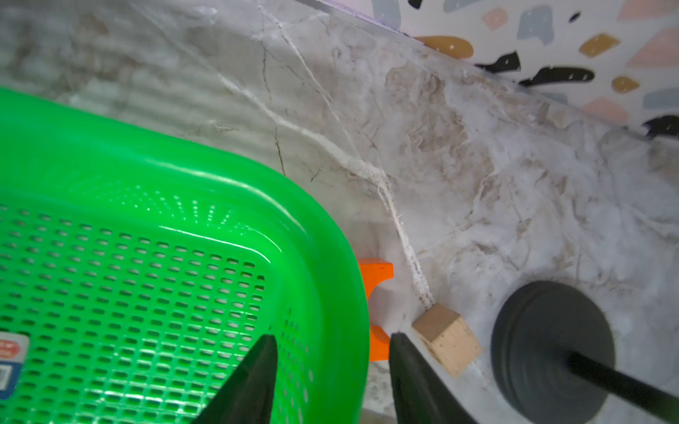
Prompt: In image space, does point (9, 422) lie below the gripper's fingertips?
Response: yes

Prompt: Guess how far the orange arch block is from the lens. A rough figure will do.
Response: approximately 16 cm

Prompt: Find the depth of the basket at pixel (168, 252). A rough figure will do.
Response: approximately 16 cm

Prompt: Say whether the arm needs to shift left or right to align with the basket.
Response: left

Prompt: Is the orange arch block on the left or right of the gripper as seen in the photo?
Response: right

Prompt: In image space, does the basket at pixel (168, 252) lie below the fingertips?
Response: no

